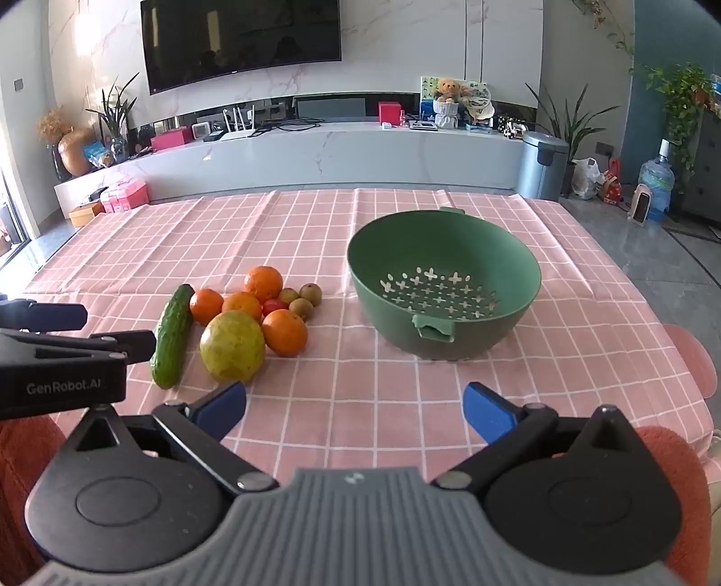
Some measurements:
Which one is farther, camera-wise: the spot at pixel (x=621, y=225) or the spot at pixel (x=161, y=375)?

From the camera's viewpoint, the farther of the spot at pixel (x=621, y=225) and the spot at pixel (x=161, y=375) is the spot at pixel (x=621, y=225).

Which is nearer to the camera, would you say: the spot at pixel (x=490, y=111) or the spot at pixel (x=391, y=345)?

Between the spot at pixel (x=490, y=111) and the spot at pixel (x=391, y=345), the one that comes first in depth is the spot at pixel (x=391, y=345).

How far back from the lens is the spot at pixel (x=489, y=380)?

The distance from the camera to the spot at pixel (x=489, y=380) is 29.7 centimeters.

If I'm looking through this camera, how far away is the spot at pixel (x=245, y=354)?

The camera sees the spot at pixel (x=245, y=354) at a depth of 27.7 centimeters.

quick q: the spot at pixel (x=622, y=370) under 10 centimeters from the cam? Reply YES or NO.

NO

